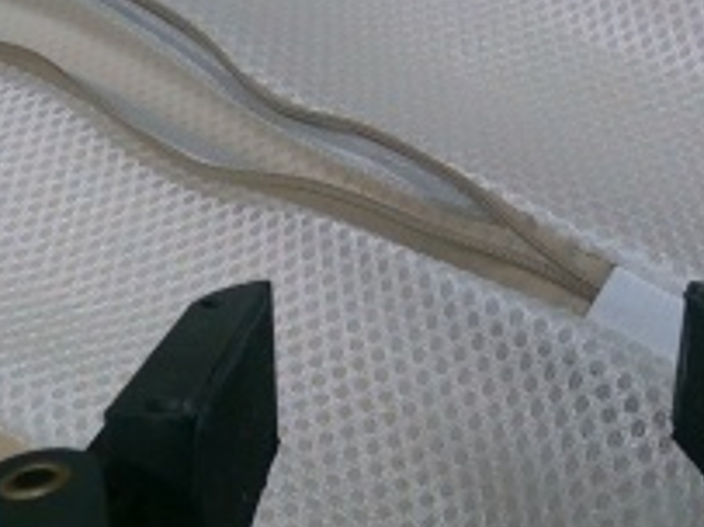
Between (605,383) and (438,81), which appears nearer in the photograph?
(605,383)

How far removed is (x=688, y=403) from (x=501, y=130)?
8.9 centimetres

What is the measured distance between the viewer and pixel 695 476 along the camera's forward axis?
0.380ft

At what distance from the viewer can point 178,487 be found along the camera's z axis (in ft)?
0.223

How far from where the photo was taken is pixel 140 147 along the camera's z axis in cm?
18.3

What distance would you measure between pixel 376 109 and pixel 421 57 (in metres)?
0.026

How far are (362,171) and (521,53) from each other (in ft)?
0.179

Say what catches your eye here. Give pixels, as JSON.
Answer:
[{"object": "mesh", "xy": [459, 445]}]

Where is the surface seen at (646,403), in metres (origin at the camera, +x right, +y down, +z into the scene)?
(0.049, 0.023, 0.121)

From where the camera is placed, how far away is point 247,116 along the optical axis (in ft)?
0.575

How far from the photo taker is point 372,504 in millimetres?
130

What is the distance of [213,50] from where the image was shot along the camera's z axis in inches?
6.85

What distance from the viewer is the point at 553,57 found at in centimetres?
18.0

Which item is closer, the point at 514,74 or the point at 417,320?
the point at 417,320

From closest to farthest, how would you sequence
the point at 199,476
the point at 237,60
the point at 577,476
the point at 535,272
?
the point at 199,476, the point at 577,476, the point at 535,272, the point at 237,60

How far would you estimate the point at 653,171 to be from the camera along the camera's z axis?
156 millimetres

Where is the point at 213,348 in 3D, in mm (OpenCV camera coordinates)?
(-15, 9, 81)

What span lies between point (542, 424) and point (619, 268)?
3.2 centimetres
